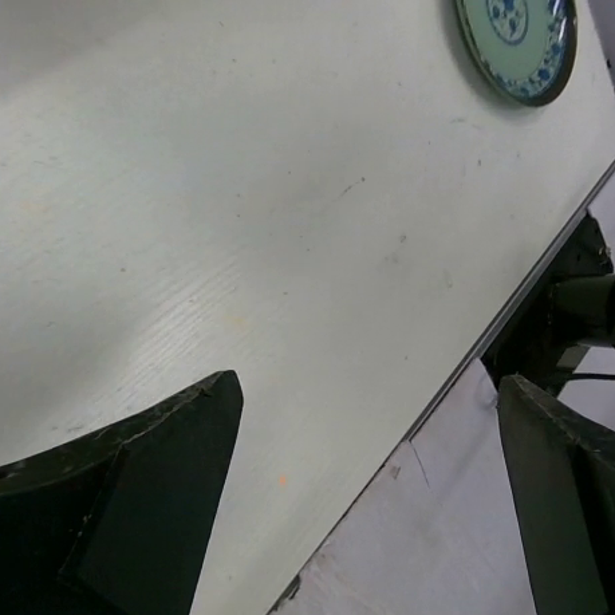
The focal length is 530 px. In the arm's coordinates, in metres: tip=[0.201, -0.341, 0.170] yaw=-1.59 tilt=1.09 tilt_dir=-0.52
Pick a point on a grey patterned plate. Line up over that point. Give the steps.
Grey patterned plate: at (521, 40)
Spot straight below the gripper: (173, 361)
Error right in the picture ~ 0.268 m
Error up in the picture ~ 0.250 m
Picture right, in the arm's axes = (cos(yaw), sin(yaw)) = (cos(-1.59), sin(-1.59)) = (-0.019, -1.000)
Picture up, in the arm's axes = (-sin(yaw), cos(yaw)) = (1.000, -0.019)
Move = error right * picture right + error up * picture up = 0.268 * (-0.019, -1.000) + 0.250 * (1.000, -0.019) = (0.245, -0.273) m
New position = tip + move = (0.201, -0.341) + (0.245, -0.273) = (0.446, -0.614) m
Distance to move = sqrt(0.245**2 + (-0.273)**2) = 0.367 m
Lined up before the move (within 0.02 m)? 0.367 >= 0.02, so no
